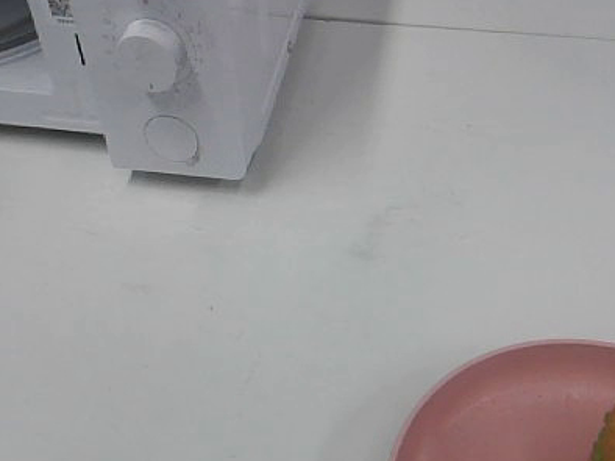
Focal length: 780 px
Poking the microwave at (x=172, y=77) so it moves away from the image's vertical centre line: right or left side?
Right.
Reading the photo left to right like a line of English text, do you come to the round control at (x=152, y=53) after or before the photo's centre?
Before.
Splitting the image down the middle, would the right piece hold more or less of the round control than the left piece?
Less.
Would the test x < width / 2 evaluate to true for the round button at (x=172, y=139)?
Yes.
If y counts upward from the bottom of the image, does max(y of the round control, y of the round button at (x=172, y=139)) equal the y of the round control?
Yes.
